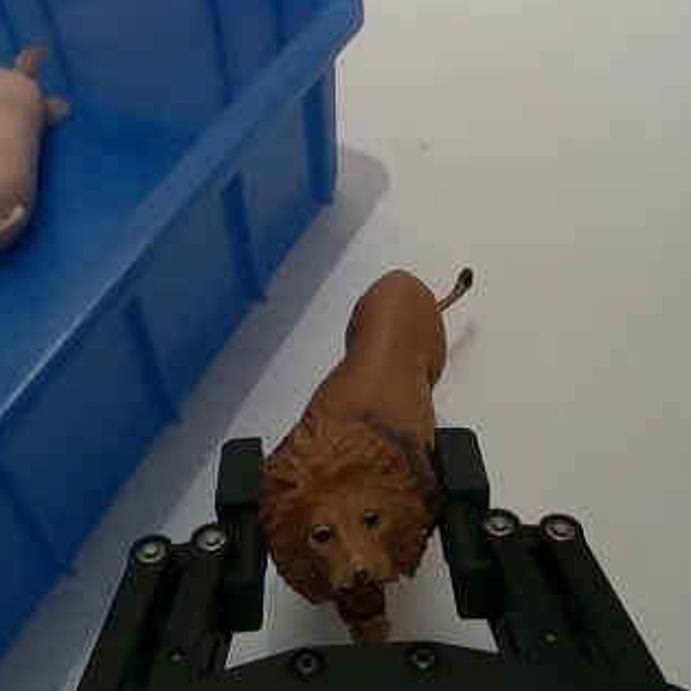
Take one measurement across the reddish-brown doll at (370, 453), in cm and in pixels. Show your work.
Actual span ≈ 2.8 cm
Edges: (283, 439), (431, 464)
Apparent span = √((431 − 283)² + (464 − 439)²) = 150 px
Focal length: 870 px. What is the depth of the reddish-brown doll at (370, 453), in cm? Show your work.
Depth = focal length × actual span / apparent span = 870 × 2.8 / 150 = 16.2 cm
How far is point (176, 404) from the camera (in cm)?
23.1
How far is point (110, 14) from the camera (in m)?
0.30
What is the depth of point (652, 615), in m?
0.19
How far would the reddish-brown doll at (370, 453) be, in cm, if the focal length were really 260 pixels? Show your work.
Depth = focal length × actual span / apparent span = 260 × 2.8 / 150 = 4.9 cm
